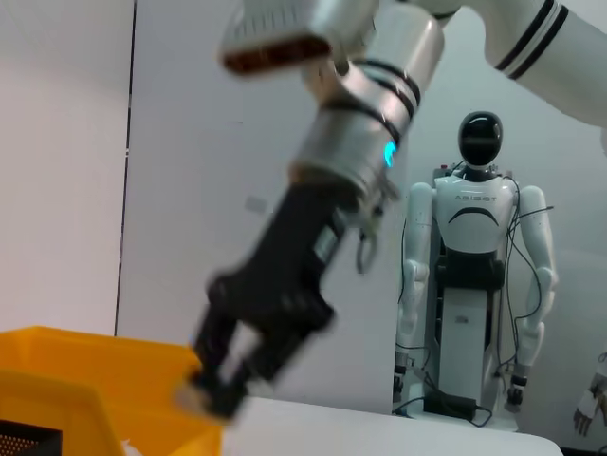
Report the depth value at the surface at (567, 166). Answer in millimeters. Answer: 2502 mm
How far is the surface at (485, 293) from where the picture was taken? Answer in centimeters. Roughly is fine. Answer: 240 cm
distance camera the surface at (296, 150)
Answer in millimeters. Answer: 790 mm
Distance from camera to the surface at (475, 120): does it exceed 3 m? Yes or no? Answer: No
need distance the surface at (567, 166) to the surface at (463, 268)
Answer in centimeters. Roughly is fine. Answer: 68 cm
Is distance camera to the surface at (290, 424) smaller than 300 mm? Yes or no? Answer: No
